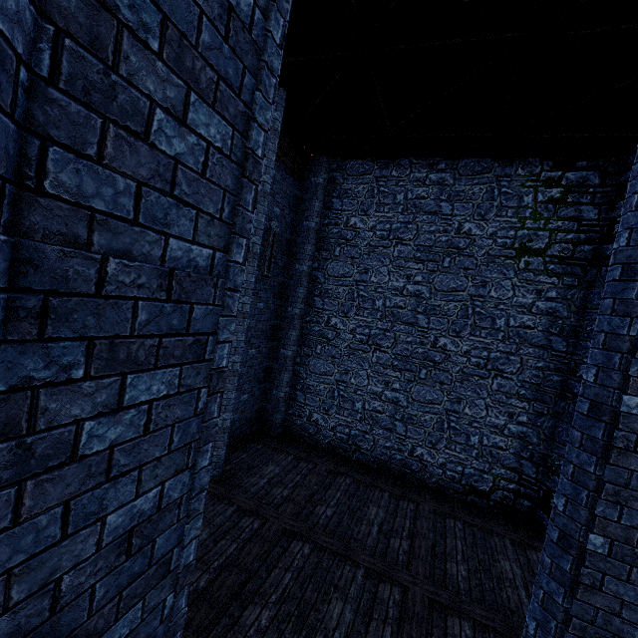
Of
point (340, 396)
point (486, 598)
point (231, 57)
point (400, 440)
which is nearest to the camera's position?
point (231, 57)

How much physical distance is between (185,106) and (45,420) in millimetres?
1589

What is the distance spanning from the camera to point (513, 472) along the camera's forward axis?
8938 mm

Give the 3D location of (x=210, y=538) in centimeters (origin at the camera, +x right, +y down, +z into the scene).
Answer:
(-213, 432, 627)

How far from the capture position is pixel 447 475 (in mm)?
9562

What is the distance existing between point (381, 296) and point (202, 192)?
8915mm

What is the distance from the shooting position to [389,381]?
33.5 feet

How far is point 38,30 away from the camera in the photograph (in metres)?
1.05

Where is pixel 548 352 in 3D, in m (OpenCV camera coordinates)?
(6.25, 0.91, 8.67)

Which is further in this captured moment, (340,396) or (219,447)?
(340,396)

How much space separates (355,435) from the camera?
10.6m

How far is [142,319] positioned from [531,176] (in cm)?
1070

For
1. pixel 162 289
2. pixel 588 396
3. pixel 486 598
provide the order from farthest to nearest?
pixel 486 598
pixel 588 396
pixel 162 289

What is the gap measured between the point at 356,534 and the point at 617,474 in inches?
217

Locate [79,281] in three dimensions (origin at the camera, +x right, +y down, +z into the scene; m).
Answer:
(-0.98, -0.15, 1.31)

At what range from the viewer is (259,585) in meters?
5.48

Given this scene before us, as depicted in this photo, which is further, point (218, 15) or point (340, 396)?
point (340, 396)

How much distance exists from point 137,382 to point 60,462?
0.44 metres

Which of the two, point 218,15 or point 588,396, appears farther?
point 588,396

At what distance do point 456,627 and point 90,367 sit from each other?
718 cm

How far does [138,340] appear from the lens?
63.6 inches

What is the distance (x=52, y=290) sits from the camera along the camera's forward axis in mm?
1226

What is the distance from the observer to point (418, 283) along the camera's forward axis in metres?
9.93
